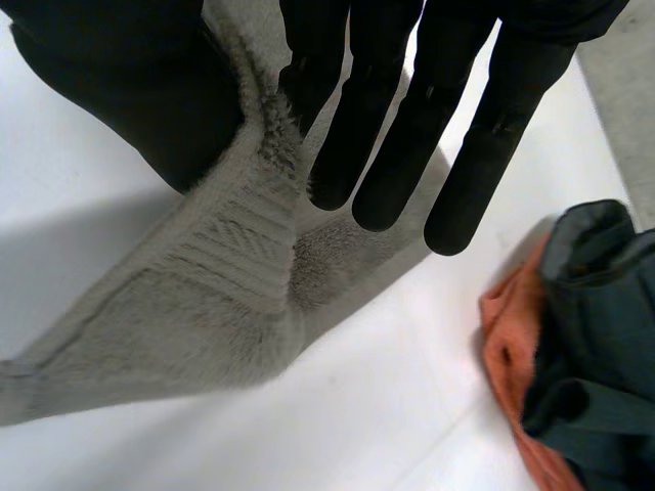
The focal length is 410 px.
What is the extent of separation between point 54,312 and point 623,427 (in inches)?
13.96

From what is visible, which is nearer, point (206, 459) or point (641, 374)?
point (206, 459)

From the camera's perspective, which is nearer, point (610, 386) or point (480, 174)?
point (480, 174)

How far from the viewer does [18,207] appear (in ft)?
0.64

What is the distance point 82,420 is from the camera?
0.631ft

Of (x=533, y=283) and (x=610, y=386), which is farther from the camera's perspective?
(x=533, y=283)

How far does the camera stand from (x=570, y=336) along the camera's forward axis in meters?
0.31

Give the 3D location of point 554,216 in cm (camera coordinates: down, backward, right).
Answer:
(-3.1, -48.5, 27.9)

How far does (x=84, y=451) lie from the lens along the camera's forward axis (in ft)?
0.62

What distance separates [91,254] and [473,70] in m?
0.42

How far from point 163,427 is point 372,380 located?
0.14m

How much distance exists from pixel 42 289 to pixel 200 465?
122 mm

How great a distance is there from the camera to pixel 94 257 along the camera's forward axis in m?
0.21

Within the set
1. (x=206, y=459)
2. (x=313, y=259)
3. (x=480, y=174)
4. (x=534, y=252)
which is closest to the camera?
(x=480, y=174)

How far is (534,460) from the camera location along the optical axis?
35.9 cm

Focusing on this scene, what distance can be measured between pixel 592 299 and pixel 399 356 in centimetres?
14.5

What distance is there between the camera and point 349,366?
28.1 centimetres

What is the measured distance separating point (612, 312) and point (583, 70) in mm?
524

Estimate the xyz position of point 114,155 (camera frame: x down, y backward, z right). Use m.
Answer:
(-0.048, -0.225, -0.118)

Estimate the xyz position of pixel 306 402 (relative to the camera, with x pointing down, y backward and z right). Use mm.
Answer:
(103, -258, -11)

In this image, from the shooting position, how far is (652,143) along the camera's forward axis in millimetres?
601

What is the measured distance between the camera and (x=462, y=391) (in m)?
0.34

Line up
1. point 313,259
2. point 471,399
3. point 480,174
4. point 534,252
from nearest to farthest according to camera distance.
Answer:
1. point 480,174
2. point 313,259
3. point 471,399
4. point 534,252
